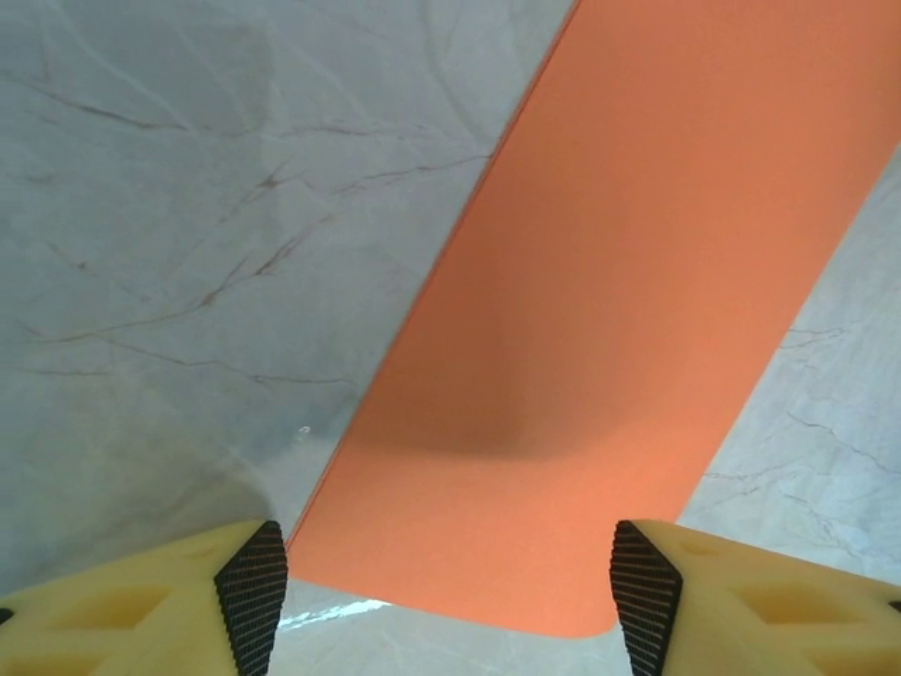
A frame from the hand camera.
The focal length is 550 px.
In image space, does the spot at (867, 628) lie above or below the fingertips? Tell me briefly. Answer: The spot at (867, 628) appears below the fingertips in the picture.
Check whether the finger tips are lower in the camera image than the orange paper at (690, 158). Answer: Yes.
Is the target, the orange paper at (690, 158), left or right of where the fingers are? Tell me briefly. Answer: For the orange paper, it's right.
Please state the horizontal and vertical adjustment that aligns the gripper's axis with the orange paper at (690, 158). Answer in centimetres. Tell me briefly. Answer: You'd move 4.7 centimeters right and 5.7 centimeters up.
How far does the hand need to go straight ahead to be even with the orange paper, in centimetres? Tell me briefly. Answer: 4.2 centimeters from the fingertips.
